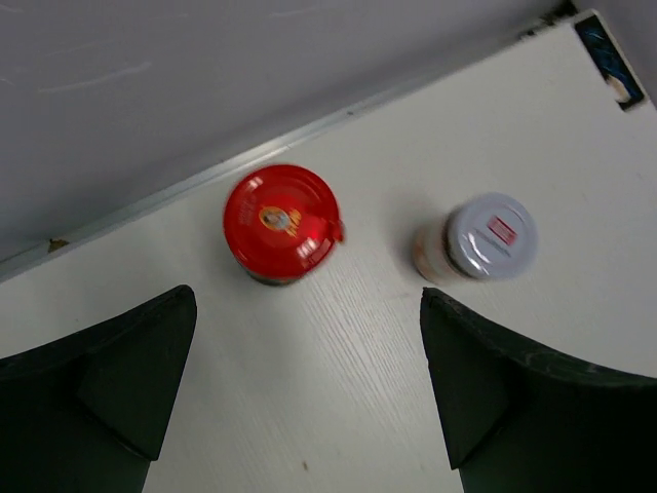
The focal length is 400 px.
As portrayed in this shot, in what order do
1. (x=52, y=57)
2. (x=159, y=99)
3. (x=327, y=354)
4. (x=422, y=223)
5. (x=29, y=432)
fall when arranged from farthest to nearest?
(x=422, y=223) → (x=327, y=354) → (x=159, y=99) → (x=52, y=57) → (x=29, y=432)

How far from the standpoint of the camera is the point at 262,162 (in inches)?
14.45

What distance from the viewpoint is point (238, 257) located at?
221mm

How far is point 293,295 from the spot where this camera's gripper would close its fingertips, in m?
0.204

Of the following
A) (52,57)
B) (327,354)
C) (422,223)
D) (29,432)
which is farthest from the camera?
(422,223)

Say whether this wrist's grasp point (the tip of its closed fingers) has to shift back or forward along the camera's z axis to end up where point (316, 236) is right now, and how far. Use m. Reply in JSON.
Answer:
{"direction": "forward", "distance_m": 0.074}

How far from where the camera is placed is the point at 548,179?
15.67 inches

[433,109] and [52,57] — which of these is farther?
[433,109]

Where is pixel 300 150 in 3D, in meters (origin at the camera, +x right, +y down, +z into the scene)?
(-0.019, -0.092, 0.370)

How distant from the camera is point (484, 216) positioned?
0.922 ft

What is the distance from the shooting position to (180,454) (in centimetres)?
32.3

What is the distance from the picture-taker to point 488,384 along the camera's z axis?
0.289 feet

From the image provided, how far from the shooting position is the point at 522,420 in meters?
0.073

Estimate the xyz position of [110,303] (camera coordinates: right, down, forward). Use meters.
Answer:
(-0.174, 0.044, 0.331)

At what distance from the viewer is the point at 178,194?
14.30 inches

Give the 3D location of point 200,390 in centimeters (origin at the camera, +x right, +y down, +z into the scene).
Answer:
(-9.9, 11.6, 33.1)

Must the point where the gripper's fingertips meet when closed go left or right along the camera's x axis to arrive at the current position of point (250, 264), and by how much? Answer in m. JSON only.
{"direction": "left", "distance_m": 0.033}

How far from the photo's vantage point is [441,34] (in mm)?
389

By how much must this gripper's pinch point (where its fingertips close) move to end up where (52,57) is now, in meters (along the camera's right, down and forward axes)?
(-0.122, -0.108, 0.039)

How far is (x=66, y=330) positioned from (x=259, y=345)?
157 millimetres

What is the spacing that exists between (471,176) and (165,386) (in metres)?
0.348

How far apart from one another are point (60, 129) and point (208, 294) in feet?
0.534

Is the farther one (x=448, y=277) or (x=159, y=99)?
(x=448, y=277)

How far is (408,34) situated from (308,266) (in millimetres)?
252

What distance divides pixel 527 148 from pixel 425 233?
159mm

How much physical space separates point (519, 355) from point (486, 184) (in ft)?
1.114

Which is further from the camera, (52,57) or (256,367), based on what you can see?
(256,367)
